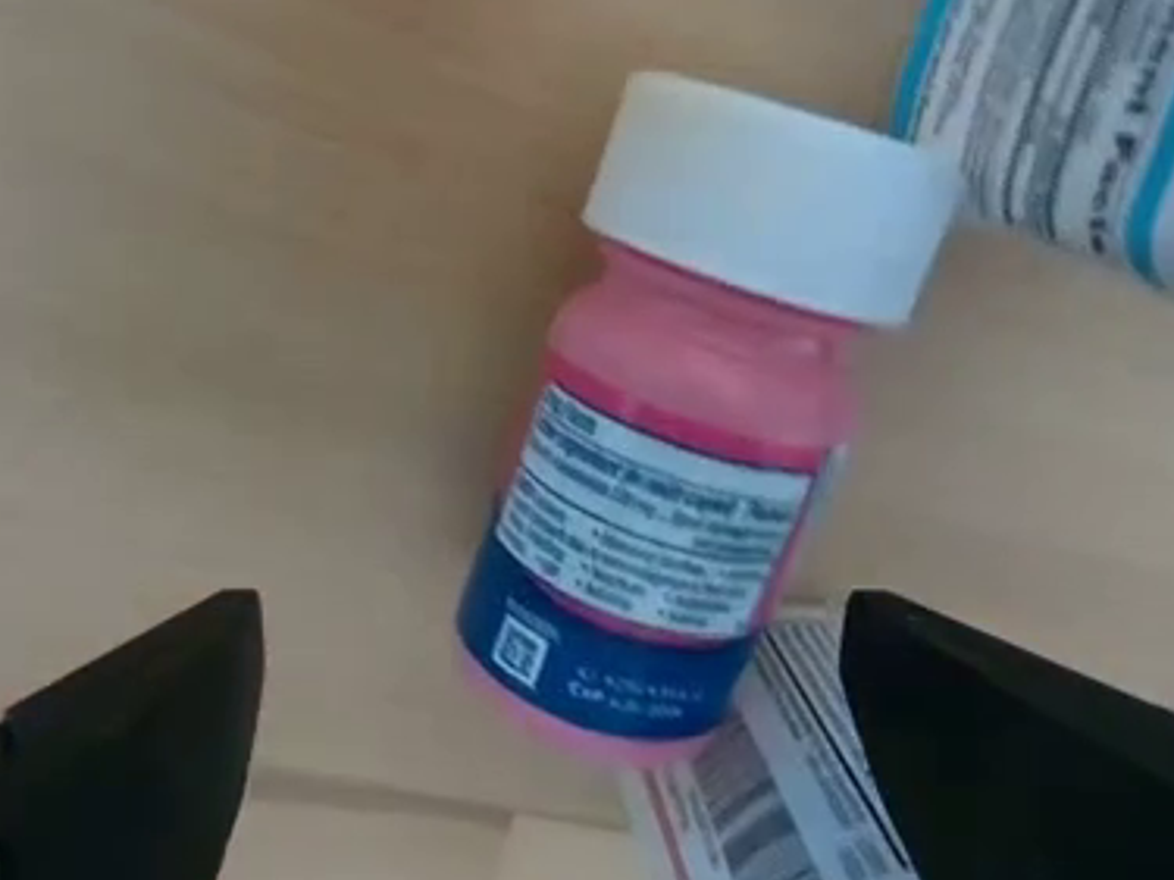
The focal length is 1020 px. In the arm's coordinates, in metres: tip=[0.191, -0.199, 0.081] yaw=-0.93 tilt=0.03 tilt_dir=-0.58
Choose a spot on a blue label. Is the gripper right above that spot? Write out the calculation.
Blue label: pixel (646, 693)
Where the gripper would land: (555, 582)
Offset right in the image ≈ 0.011 m
Offset up in the image ≈ -0.013 m
Image right, in the arm's axes = (cos(yaw), sin(yaw)) = (cos(-0.93), sin(-0.93)) = (0.598, -0.802)
Image up, in the arm's axes = (-sin(yaw), cos(yaw)) = (0.802, 0.598)
Move = offset right × image right + offset up × image up = 0.011 × (0.598, -0.802) + (-0.013) × (0.802, 0.598) = (-0.004, -0.017) m
Goal = tip + move = (0.191, -0.199) + (-0.004, -0.017) = (0.187, -0.216) m
Length of the move = √((-0.004)² + (-0.017)²) = 0.017 m
Lined up (within 0.02 m)? 0.017 < 0.02, so yes
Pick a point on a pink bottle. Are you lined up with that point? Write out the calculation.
Pink bottle: pixel (771, 214)
Where the gripper would land: (555, 582)
Offset right in the image ≈ 0.021 m
Offset up in the image ≈ 0.042 m
Image right, in the arm's axes = (cos(yaw), sin(yaw)) = (cos(-0.93), sin(-0.93)) = (0.598, -0.802)
Image up, in the arm's axes = (-sin(yaw), cos(yaw)) = (0.802, 0.598)
Move = offset right × image right + offset up × image up = 0.021 × (0.598, -0.802) + 0.042 × (0.802, 0.598) = (0.046, 0.008) m
Goal = tip + move = (0.191, -0.199) + (0.046, 0.008) = (0.237, -0.191) m
Length of the move = √(0.046² + 0.008²) = 0.047 m
Lined up (within 0.02 m)? 0.047 ≥ 0.02, so no
